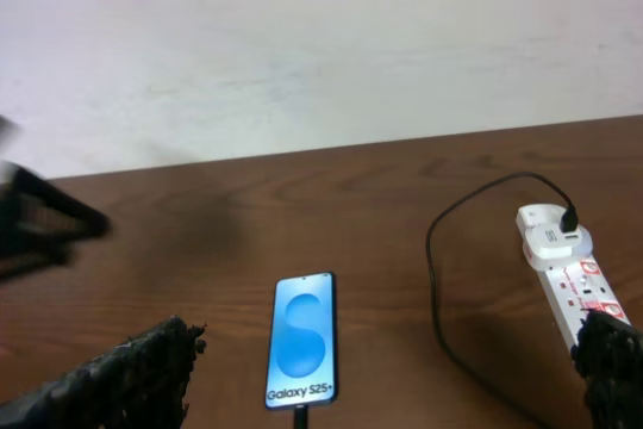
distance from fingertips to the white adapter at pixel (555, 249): 0.378 metres.
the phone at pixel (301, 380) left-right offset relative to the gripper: Left 0.079 metres.
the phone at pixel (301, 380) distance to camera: 0.404 metres.
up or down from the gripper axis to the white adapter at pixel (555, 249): Down.
